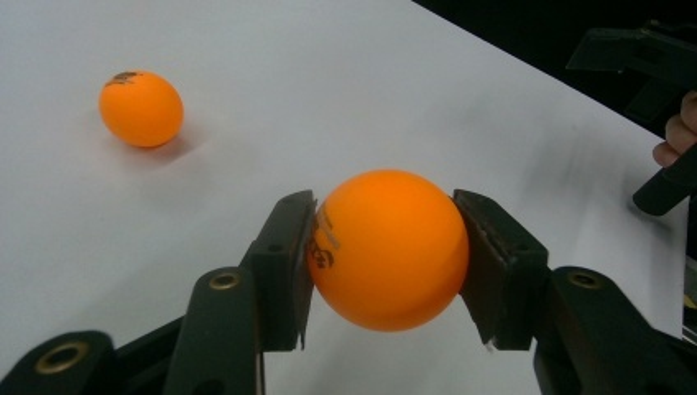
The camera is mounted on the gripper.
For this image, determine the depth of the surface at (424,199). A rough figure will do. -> 3 inches
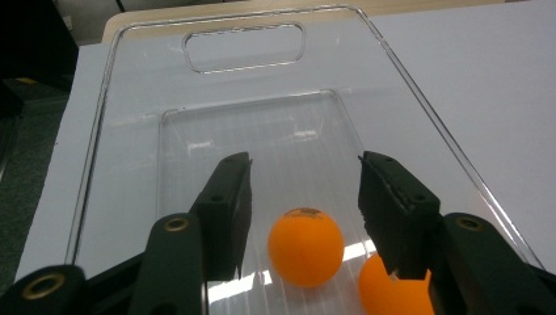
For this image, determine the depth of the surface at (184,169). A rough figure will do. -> 8 inches
